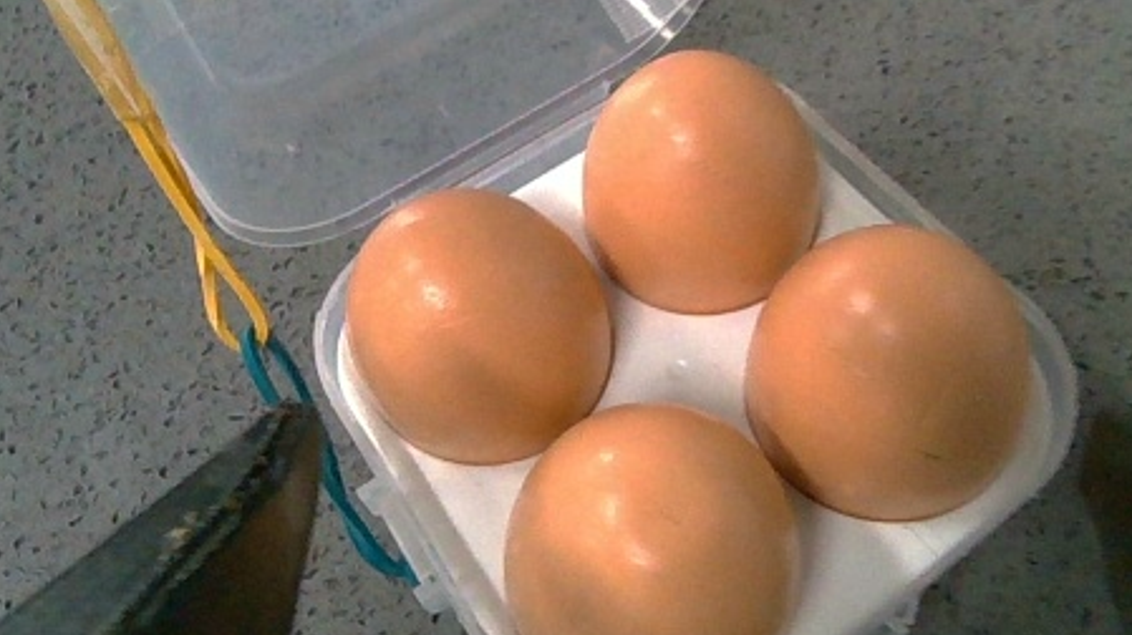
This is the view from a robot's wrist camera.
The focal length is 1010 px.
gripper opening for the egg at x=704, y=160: 4 centimeters
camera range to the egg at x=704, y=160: 16 centimeters
